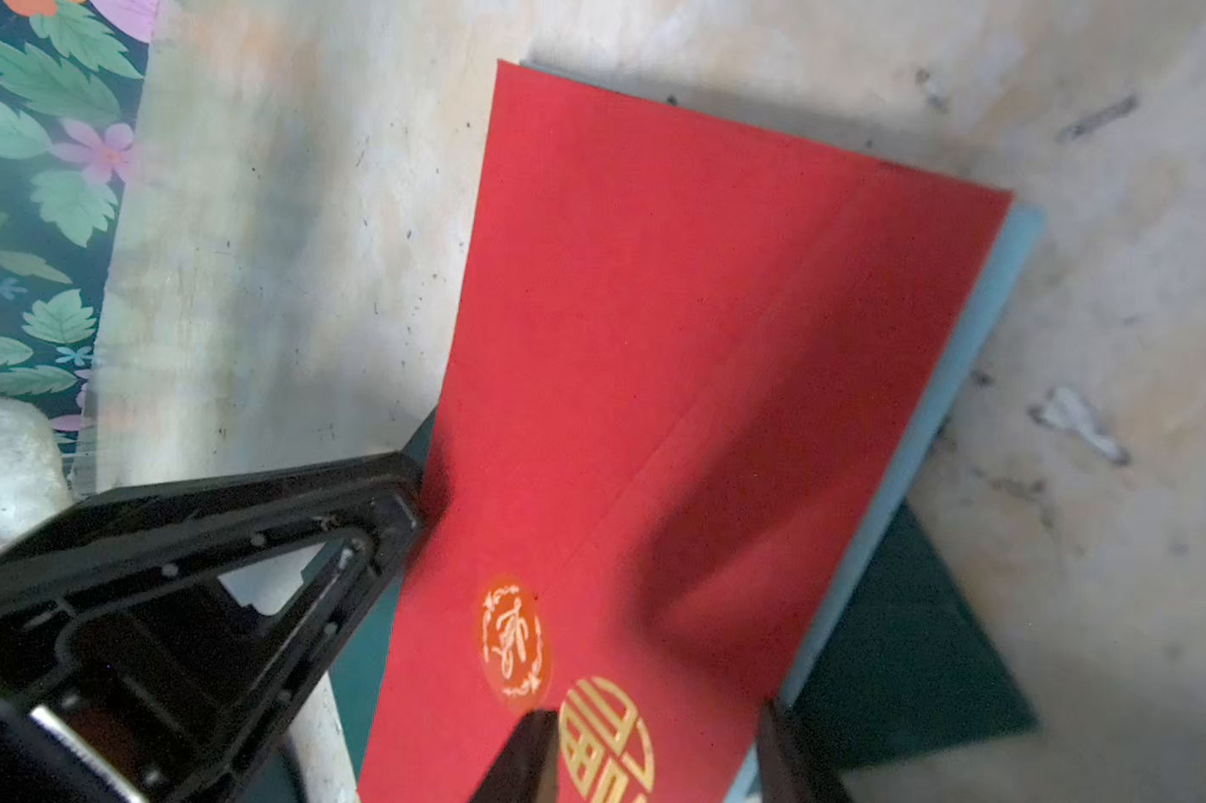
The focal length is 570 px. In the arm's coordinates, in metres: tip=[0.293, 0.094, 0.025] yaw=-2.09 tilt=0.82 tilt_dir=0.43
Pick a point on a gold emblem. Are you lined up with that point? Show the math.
Gold emblem: pixel (608, 752)
Going straight down, the gripper lands at: (675, 719)
Gap right in the picture: about -0.016 m
Gap up in the picture: about -0.012 m
Picture right, in the arm's axes = (cos(yaw), sin(yaw)) = (cos(-2.09), sin(-2.09)) = (-0.496, -0.868)
Picture up, in the arm's axes = (-sin(yaw), cos(yaw)) = (0.868, -0.496)
Move = gap right * picture right + gap up * picture up = -0.016 * (-0.496, -0.868) + (-0.012) * (0.868, -0.496) = (-0.002, 0.020) m
Goal = tip + move = (0.293, 0.094) + (-0.002, 0.020) = (0.291, 0.114) m
Distance to move = sqrt((-0.002)^2 + 0.020^2) = 0.02010 m
Lined up (within 0.02 m)? 0.02010 >= 0.02, so no
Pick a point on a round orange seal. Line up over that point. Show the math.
Round orange seal: pixel (512, 640)
Going straight down, the gripper lands at: (675, 719)
Gap right in the picture: about -0.048 m
Gap up in the picture: about 0.000 m
Picture right, in the arm's axes = (cos(yaw), sin(yaw)) = (cos(-2.09), sin(-2.09)) = (-0.496, -0.868)
Picture up, in the arm's axes = (-sin(yaw), cos(yaw)) = (0.868, -0.496)
Move = gap right * picture right + gap up * picture up = -0.048 * (-0.496, -0.868) + 0.000 * (0.868, -0.496) = (0.024, 0.042) m
Goal = tip + move = (0.293, 0.094) + (0.024, 0.042) = (0.317, 0.136) m
Distance to move = sqrt(0.024^2 + 0.042^2) = 0.048 m
Lined up already (within 0.02 m)? 0.048 >= 0.02, so no
